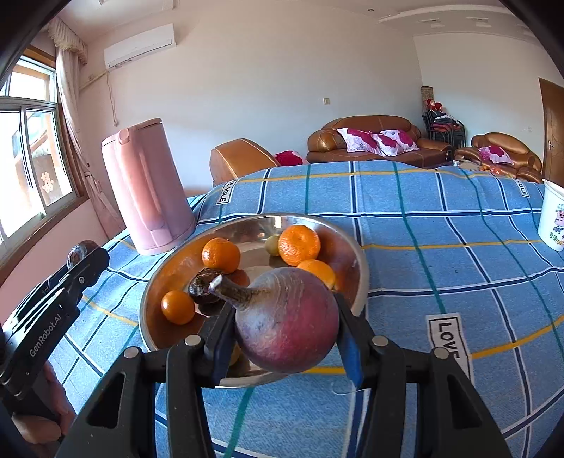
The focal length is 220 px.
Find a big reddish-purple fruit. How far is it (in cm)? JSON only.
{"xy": [287, 323], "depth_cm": 7.9}
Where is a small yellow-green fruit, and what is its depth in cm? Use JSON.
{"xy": [272, 244], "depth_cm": 26.8}
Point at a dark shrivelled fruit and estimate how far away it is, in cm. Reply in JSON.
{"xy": [202, 285], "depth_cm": 21.0}
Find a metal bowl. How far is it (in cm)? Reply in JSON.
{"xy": [356, 257], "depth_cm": 19.4}
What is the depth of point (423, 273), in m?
0.201
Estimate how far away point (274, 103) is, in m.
2.161
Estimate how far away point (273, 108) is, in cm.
218.1
